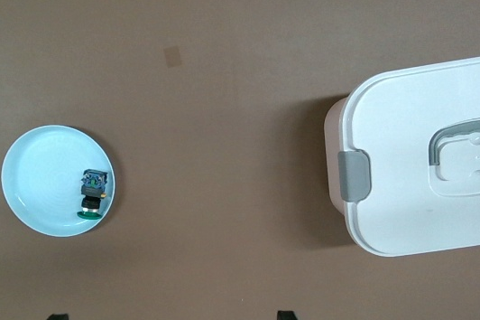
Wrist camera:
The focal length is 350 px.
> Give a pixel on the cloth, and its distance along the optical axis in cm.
not in this picture
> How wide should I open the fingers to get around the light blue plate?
18.4 cm
